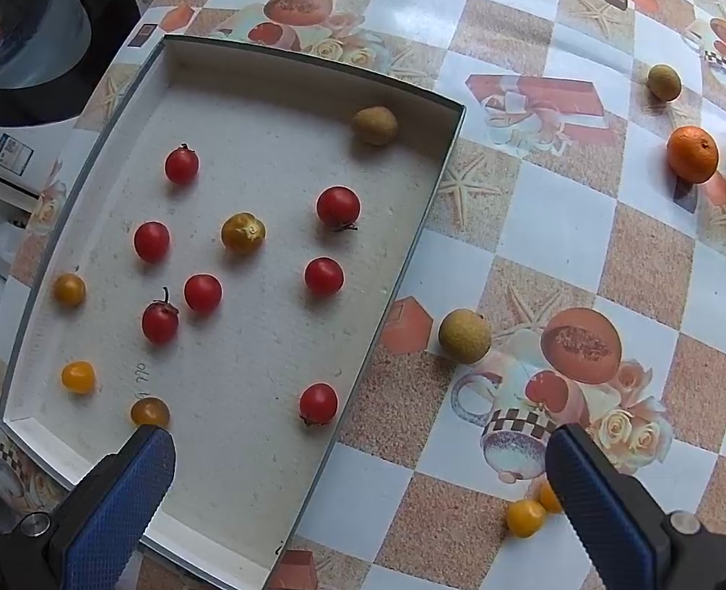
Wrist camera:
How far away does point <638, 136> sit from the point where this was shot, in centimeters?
24.4 cm

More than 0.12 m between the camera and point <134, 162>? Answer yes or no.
yes

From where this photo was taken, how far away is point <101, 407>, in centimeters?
23.9 cm

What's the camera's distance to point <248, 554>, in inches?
8.8 in

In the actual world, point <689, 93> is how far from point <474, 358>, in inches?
10.7 in

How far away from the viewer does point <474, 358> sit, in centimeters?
21.7 cm

